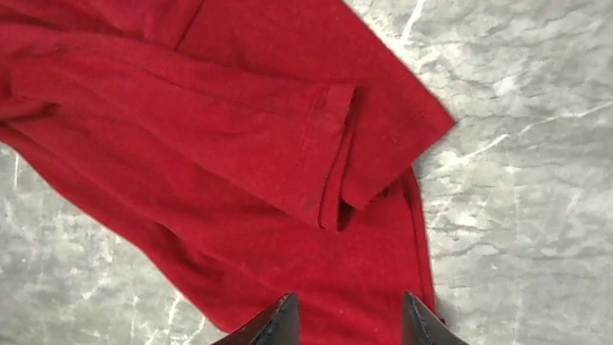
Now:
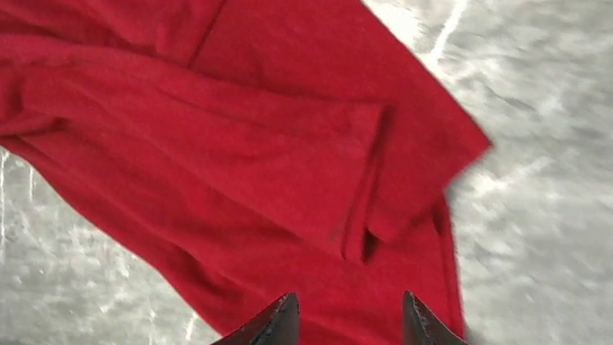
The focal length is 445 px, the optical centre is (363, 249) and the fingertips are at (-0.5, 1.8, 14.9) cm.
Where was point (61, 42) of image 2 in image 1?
[51, 30]
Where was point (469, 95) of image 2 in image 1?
[433, 78]
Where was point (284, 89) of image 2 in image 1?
[264, 71]
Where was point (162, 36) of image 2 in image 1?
[150, 23]
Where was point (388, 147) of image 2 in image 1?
[360, 123]
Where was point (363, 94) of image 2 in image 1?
[336, 76]
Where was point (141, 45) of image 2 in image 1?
[129, 31]
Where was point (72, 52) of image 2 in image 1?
[60, 39]
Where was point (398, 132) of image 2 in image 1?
[369, 110]
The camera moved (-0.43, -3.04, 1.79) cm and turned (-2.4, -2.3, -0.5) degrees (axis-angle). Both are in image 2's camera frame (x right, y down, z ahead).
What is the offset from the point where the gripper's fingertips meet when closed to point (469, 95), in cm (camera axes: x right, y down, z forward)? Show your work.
Same point in image 1: (433, 78)
Lens distortion: small
With the camera's turn undone = (433, 78) rotated by (2.4, 2.3, 0.5) degrees = (454, 56)
Disparity in y = 56 - 95 = -39 px
Pixels from centre = 56 - 249 = -193 px
Depth = (focal length * move down - pixels from centre * move ahead) / disparity = (445 * (-3.04) - (-193) * 1.79) / (-39) = (-1352.8 - (-345.47)) / (-39) = -1007.33 / (-39) = 25.8 cm
Right of the camera = (x - centre x) * depth / focal length = (469 - 363) * 25.8 / 445 = 6.1 cm
Down from the camera = (y - centre y) * depth / focal length = (95 - 249) * 25.8 / 445 = -8.9 cm
From the fingertips = (right, down, depth) - fingertips = (6.1, -8.9, 25.8) - (-0.5, 1.8, 14.9) = (6.6, -10.7, 10.9) cm
Would closing now pinch that exact spot? no
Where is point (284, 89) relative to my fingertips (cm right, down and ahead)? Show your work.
Same point in image 1: (264, 71)
Lens distortion: small
With the camera's turn undone = (264, 71) rotated by (2.4, 2.3, 0.5) degrees = (283, 50)
Disparity in y = 50 - 89 = -39 px
Pixels from centre = 50 - 249 = -199 px
Depth = (focal length * move down - pixels from centre * move ahead) / disparity = (445 * (-3.04) - (-199) * 1.79) / (-39) = (-1352.8 - (-356.21)) / (-39) = -996.59 / (-39) = 25.6 cm
Right of the camera = (x - centre x) * depth / focal length = (284 - 363) * 25.6 / 445 = -4.5 cm
Down from the camera = (y - centre y) * depth / focal length = (89 - 249) * 25.6 / 445 = -9.2 cm
From the fingertips = (right, down, depth) - fingertips = (-4.5, -9.2, 25.6) - (-0.5, 1.8, 14.9) = (-4.0, -11.0, 10.7) cm
Would closing now pinch that exact spot? no
